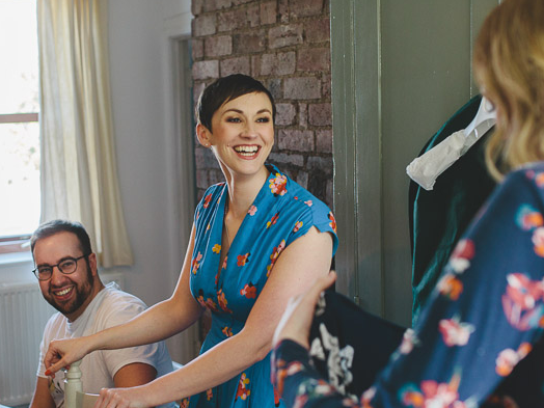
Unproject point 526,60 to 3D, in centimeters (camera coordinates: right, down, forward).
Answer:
(26, -15, 82)

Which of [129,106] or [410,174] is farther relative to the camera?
[129,106]

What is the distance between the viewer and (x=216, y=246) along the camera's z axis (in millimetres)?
1992

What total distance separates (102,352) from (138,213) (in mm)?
2961

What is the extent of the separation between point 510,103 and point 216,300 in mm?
1210

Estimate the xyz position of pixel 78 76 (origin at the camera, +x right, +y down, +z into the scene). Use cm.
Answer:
(-122, -80, 491)

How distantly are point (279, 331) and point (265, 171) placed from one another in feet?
3.30

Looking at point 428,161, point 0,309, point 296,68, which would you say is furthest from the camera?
point 0,309

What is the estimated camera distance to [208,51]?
3.53 metres

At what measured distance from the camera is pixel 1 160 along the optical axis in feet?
16.4

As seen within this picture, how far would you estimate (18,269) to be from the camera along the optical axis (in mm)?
4856

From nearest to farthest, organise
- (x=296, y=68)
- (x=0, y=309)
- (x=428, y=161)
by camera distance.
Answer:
(x=428, y=161)
(x=296, y=68)
(x=0, y=309)

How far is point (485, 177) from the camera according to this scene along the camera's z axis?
1497 millimetres

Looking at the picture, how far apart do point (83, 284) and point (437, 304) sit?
1.91 m

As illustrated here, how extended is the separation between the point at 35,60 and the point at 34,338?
179 cm

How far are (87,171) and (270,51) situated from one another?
2.25m

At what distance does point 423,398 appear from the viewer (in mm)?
791

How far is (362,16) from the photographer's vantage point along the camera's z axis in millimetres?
1885

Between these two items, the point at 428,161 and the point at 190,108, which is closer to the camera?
the point at 428,161

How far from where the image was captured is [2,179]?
500cm

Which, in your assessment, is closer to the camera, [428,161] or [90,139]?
[428,161]

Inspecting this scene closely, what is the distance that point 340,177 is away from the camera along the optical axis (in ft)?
6.64

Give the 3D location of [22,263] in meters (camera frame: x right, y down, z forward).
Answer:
(-1.56, 0.37, 4.85)
